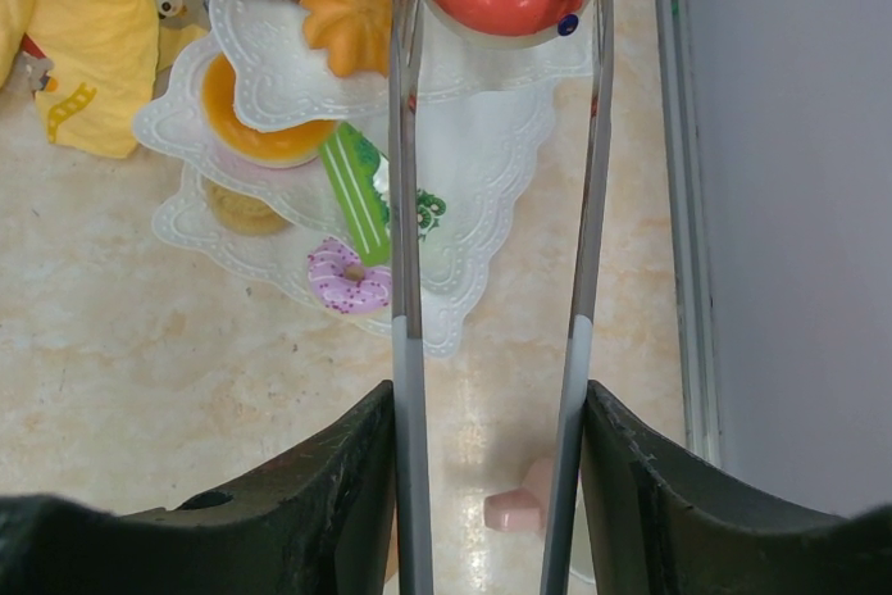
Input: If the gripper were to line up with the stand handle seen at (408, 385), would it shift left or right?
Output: left
